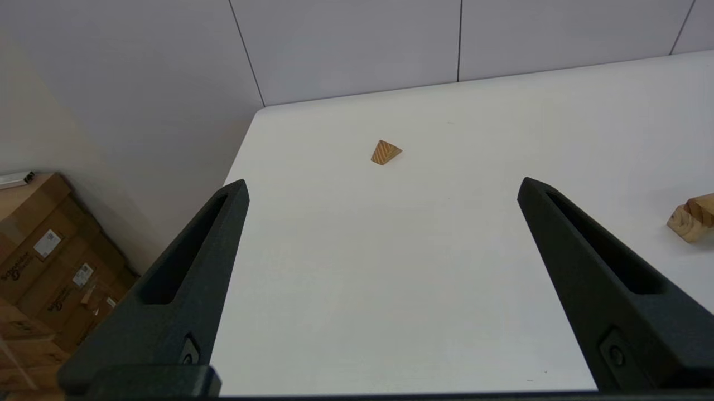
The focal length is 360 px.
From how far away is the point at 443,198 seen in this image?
18.56 inches

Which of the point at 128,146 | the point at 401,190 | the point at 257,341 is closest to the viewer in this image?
the point at 257,341

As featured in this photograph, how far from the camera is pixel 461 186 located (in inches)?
19.07

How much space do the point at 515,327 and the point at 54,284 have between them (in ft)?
3.577

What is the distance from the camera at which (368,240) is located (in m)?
0.434

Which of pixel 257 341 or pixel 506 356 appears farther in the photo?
pixel 257 341

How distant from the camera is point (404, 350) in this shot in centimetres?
32.7

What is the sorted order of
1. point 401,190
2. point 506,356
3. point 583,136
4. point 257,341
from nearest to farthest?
point 506,356 → point 257,341 → point 401,190 → point 583,136

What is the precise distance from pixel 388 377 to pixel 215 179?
0.733 meters

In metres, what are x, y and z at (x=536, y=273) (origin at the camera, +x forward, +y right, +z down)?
(0.370, 0.180, 0.070)

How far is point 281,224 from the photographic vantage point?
47.3 centimetres

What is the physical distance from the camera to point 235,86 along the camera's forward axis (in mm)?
729

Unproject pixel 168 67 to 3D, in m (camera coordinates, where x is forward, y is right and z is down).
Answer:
(0.708, -0.385, -0.274)

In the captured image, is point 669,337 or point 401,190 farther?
point 401,190

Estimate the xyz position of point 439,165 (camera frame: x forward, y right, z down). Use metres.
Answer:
(0.526, 0.112, -0.059)

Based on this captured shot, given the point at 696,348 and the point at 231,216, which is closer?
the point at 696,348

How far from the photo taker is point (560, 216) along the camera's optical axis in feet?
0.318

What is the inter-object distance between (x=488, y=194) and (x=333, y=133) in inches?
11.46

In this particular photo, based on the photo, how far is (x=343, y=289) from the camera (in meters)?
0.385

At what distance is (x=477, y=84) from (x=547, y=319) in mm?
504

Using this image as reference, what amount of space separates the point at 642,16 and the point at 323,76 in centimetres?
58.9

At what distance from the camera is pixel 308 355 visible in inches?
13.19

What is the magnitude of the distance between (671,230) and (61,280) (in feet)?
4.096
